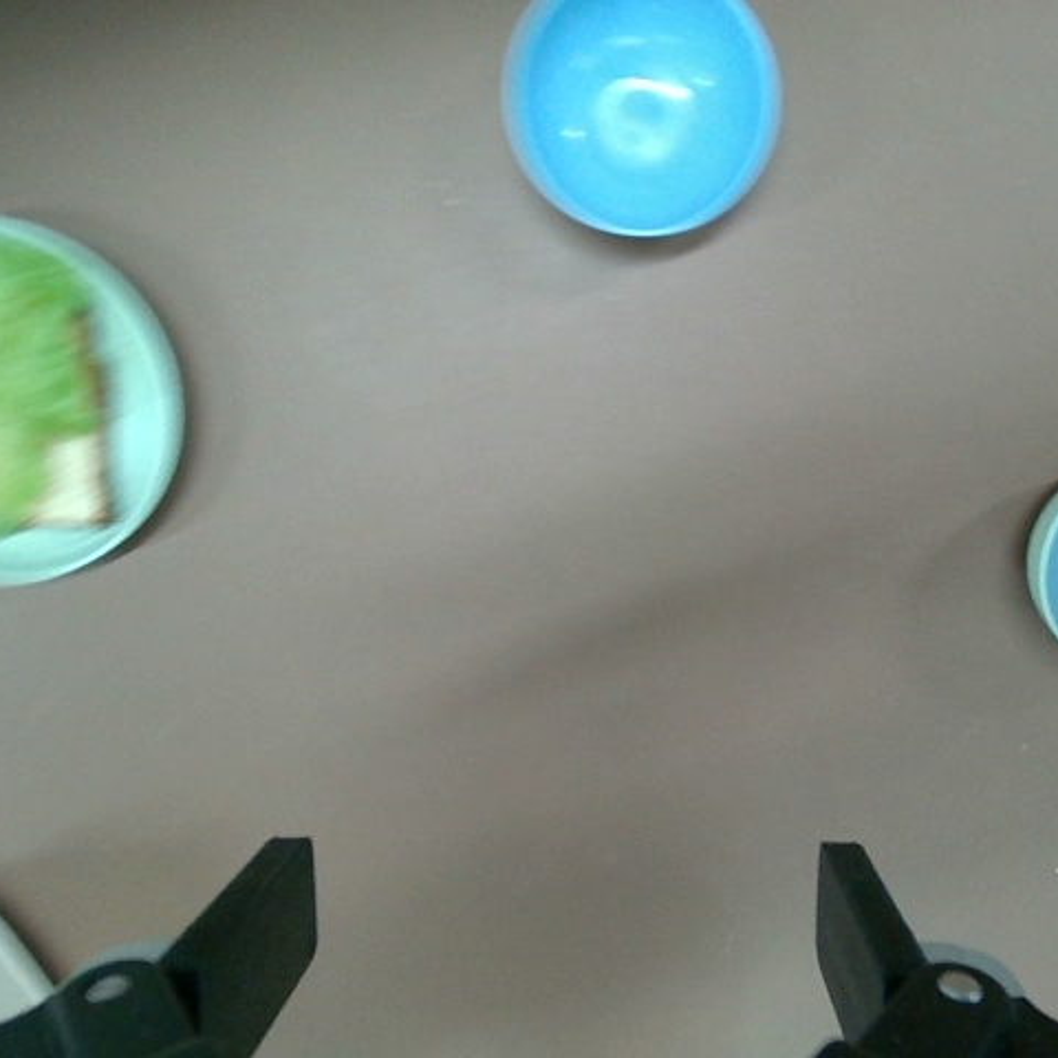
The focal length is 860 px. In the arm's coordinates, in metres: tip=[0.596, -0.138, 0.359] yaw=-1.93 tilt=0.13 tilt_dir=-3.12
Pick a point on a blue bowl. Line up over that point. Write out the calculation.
Blue bowl: pixel (640, 100)
Spot straight below the gripper: (578, 518)
Gap right in the image ~ 0.041 m
Gap up in the image ~ 0.237 m
Image right, in the arm's axes = (cos(yaw), sin(yaw)) = (cos(-1.93), sin(-1.93)) = (-0.352, -0.936)
Image up, in the arm's axes = (-sin(yaw), cos(yaw)) = (0.936, -0.352)
Move = gap right * image right + gap up * image up = 0.041 * (-0.352, -0.936) + 0.237 * (0.936, -0.352) = (0.207, -0.122) m
Goal = tip + move = (0.596, -0.138) + (0.207, -0.122) = (0.803, -0.260) m
Distance to move = sqrt(0.207**2 + (-0.122)**2) = 0.240 m
Lined up to begin with (within 0.02 m)? 0.240 >= 0.02, so no
